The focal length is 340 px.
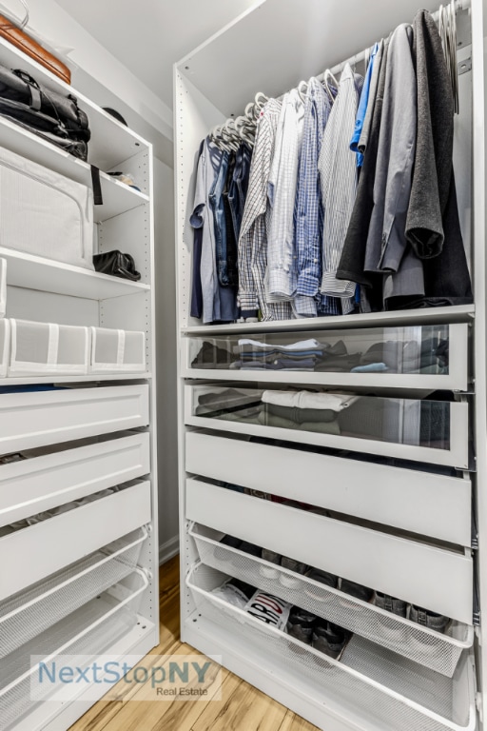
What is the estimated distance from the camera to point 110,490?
1.29 m

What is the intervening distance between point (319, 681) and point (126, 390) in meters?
1.17

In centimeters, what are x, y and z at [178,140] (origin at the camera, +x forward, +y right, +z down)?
(133, -26, -88)

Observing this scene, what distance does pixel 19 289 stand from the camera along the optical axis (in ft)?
4.12

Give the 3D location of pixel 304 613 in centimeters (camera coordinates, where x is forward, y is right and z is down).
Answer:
(122, 22, 89)

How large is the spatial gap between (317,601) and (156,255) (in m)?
1.71

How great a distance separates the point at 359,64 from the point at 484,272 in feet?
3.45

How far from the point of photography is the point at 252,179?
119 centimetres

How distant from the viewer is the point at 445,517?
84 centimetres

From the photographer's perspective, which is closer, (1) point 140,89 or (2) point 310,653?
(2) point 310,653

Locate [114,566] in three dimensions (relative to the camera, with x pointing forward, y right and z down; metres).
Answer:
(1.30, -0.49, 0.77)

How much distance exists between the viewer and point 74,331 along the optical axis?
1.02m

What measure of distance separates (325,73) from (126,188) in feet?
2.62

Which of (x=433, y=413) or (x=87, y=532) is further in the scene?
(x=87, y=532)

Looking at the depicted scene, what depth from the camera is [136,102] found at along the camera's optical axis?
62.6 inches

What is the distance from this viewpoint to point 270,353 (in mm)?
1148

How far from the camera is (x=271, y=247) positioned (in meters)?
1.12

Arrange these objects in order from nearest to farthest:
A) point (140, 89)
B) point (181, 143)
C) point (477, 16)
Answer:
point (477, 16)
point (181, 143)
point (140, 89)

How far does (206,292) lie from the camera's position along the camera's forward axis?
131 centimetres

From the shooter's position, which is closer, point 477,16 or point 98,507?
point 477,16

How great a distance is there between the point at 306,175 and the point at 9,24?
899mm

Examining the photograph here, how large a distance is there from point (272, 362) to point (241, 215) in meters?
0.61

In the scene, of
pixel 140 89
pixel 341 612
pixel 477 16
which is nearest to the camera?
pixel 477 16
